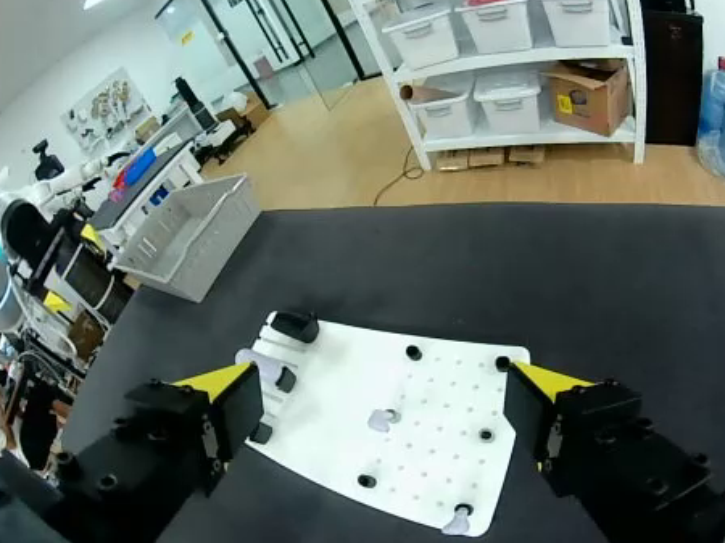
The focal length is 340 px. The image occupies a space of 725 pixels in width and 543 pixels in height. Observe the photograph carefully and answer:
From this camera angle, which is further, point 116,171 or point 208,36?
point 208,36

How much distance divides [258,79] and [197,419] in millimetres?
4741

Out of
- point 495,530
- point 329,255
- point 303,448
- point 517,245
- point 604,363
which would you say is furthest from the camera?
point 329,255

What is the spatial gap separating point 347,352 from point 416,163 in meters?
1.698

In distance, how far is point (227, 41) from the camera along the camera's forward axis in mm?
3388

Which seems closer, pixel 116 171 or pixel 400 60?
pixel 400 60

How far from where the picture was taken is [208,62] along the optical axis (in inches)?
147.60

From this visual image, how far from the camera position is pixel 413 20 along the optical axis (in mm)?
1100

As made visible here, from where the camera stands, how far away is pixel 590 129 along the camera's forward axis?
1166 millimetres

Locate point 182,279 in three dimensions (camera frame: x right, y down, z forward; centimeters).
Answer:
(-28.0, 1.6, 47.8)

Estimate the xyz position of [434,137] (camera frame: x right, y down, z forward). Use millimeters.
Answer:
(364, -692, 1641)

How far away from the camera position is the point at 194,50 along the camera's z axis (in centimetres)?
363.4

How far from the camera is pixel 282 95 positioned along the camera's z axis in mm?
3957

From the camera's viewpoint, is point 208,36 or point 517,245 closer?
point 517,245

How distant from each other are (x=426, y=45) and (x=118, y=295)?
245.8 cm

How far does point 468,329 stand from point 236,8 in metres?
4.503

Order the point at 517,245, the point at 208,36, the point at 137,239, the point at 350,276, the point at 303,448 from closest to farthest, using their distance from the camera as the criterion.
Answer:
the point at 303,448 < the point at 517,245 < the point at 350,276 < the point at 137,239 < the point at 208,36

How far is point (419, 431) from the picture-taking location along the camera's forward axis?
250mm

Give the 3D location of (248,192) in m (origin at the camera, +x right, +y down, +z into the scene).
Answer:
(-0.206, -0.139, 0.579)

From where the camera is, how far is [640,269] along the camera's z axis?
0.239 meters

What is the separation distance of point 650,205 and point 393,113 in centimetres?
242.7

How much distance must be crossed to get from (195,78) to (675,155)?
18.086ft

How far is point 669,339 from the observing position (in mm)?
191
